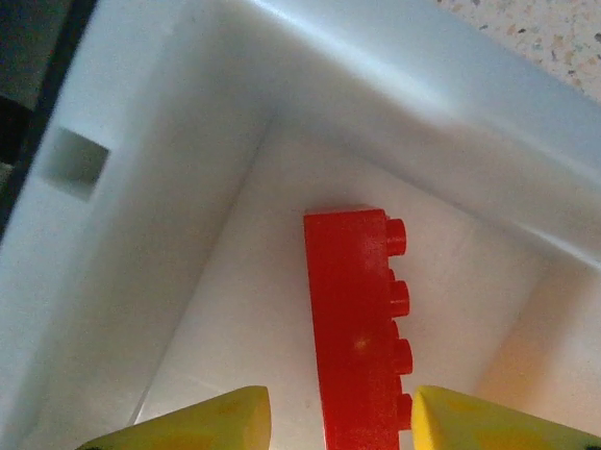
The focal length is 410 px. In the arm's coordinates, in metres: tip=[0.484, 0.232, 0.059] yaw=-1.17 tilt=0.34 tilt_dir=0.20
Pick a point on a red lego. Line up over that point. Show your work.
Red lego: pixel (357, 297)
Where the gripper would land: (337, 382)
Gap right in the picture ≈ 0.005 m
Gap up in the picture ≈ 0.023 m
Picture right, in the arm's axes = (cos(yaw), sin(yaw)) = (cos(-1.17), sin(-1.17)) = (0.390, -0.921)
Picture up, in the arm's axes = (-sin(yaw), cos(yaw)) = (0.921, 0.390)
Move = gap right × picture right + gap up × picture up = 0.005 × (0.390, -0.921) + 0.023 × (0.921, 0.390) = (0.023, 0.004) m
Target = tip + move = (0.484, 0.232) + (0.023, 0.004) = (0.507, 0.236) m
Length of the move = √(0.023² + 0.004²) = 0.023 m
Lined up already (within 0.02 m)? 0.023 ≥ 0.02, so no
